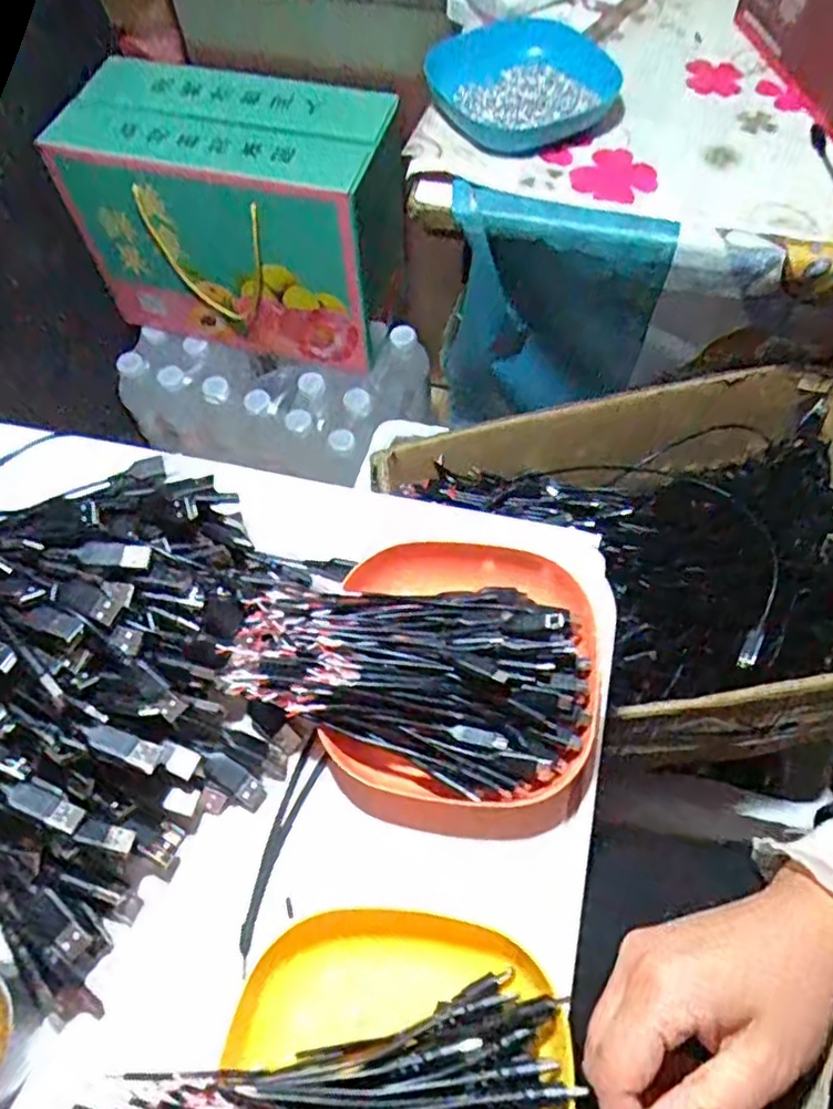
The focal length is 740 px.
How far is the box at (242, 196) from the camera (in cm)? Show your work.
Endpoints: (36, 146), (400, 146)
Physical size ≈ 40.6 cm
Size in pixels = 400 - 36 = 364 px
Distance = focal length · physical size / size in pixels = 740 · 40.6 / 364 = 82.5 cm
